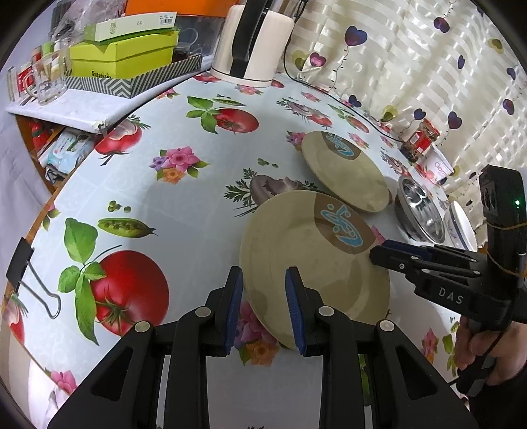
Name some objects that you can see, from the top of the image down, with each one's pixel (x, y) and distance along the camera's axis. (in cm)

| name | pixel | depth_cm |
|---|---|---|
| glass jar | [426, 134] | 37.6 |
| beige plate | [346, 170] | 27.0 |
| metal bowl | [418, 215] | 28.5 |
| beige plate | [329, 245] | 18.0 |

